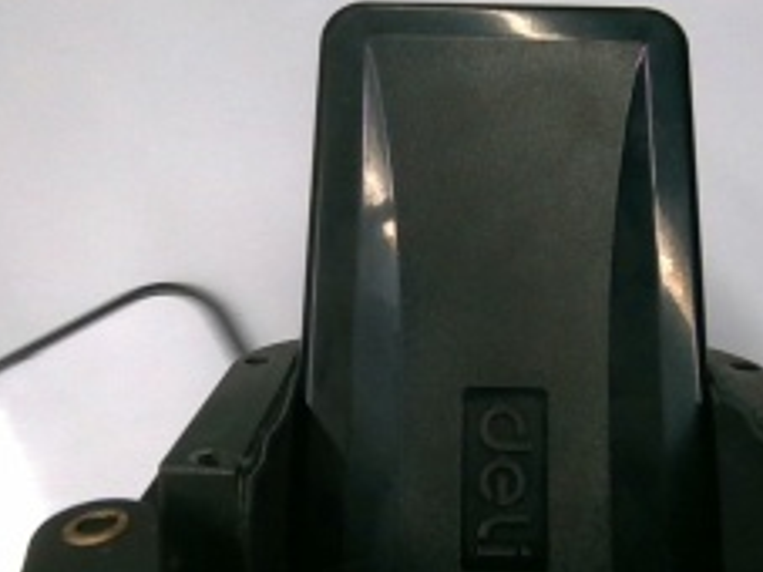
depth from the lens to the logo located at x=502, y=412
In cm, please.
8 centimeters.

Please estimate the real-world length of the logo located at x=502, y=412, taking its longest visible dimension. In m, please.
0.02 meters.

